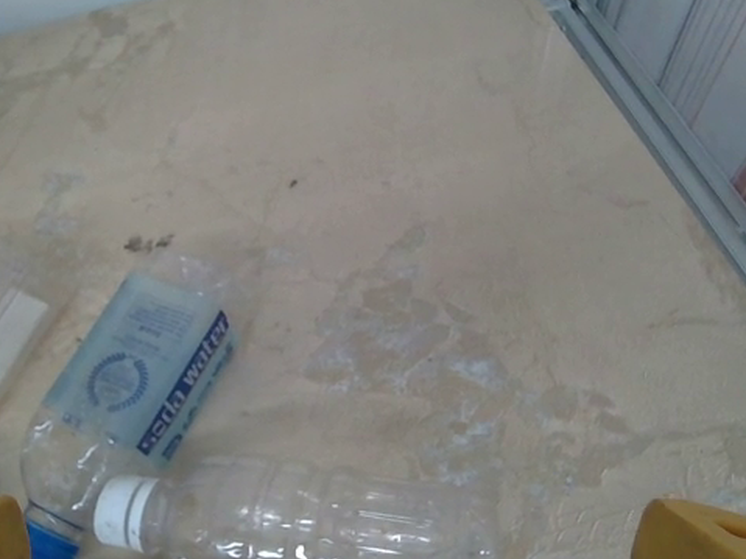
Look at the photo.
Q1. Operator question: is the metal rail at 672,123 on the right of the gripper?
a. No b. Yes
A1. b

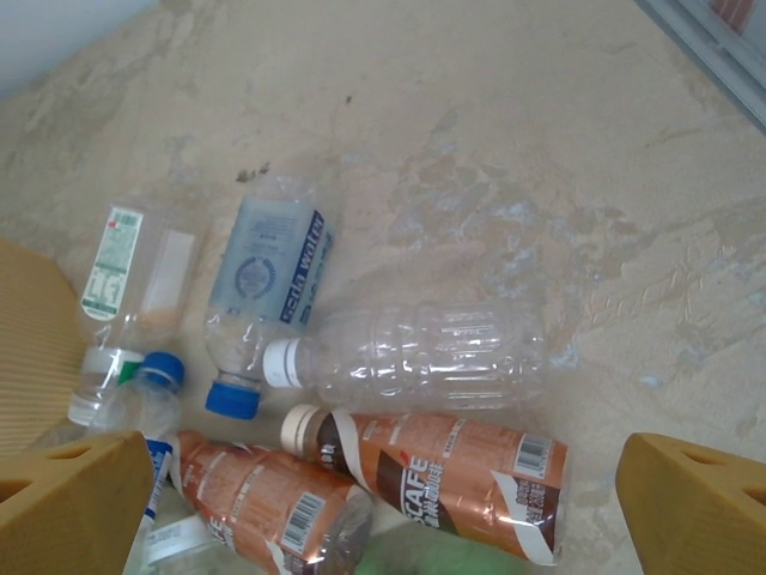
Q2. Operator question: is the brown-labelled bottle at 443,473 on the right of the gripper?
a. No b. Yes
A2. b

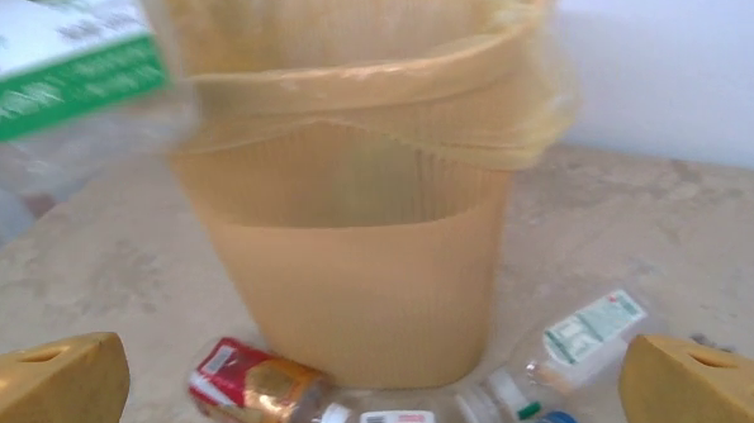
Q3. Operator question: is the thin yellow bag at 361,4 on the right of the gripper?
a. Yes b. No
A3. b

